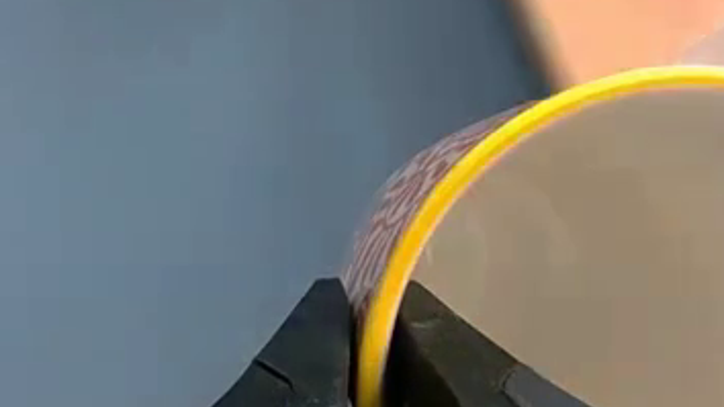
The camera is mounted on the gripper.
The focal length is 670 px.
depth at pixel 430,322:
3.5 inches
depth at pixel 174,107:
10.8 inches
depth at pixel 350,181:
10.2 inches
depth at pixel 152,146:
10.5 inches
depth at pixel 160,84:
10.9 inches
depth at pixel 414,113:
10.6 inches
